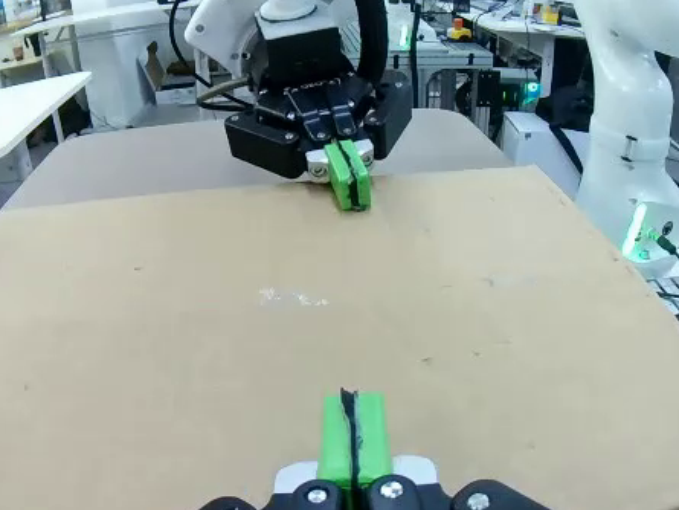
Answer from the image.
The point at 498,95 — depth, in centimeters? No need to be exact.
233cm.
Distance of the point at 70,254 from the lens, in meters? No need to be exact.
0.27m.
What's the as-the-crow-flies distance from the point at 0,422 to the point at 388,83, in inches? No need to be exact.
12in.
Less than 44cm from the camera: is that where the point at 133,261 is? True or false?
True.
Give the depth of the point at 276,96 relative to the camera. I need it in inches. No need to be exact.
14in.
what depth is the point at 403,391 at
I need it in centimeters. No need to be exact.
18cm.
